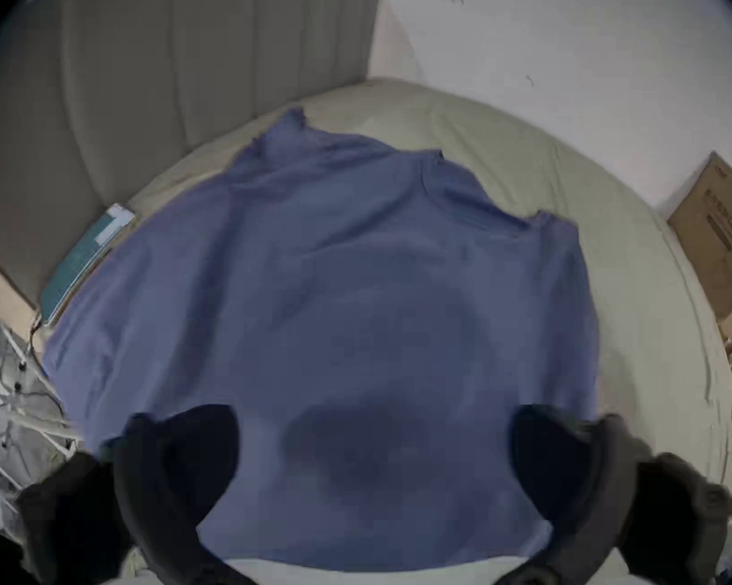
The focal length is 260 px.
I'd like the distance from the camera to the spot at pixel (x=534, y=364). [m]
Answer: roughly 0.156 m
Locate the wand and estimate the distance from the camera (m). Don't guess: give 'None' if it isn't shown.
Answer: None
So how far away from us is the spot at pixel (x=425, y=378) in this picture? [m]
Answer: roughly 0.144 m
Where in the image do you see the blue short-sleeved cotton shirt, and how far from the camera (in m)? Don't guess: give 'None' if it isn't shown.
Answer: (x=340, y=294), 0.170 m
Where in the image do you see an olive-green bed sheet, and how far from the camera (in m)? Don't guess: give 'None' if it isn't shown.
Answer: (x=525, y=145), 0.473 m
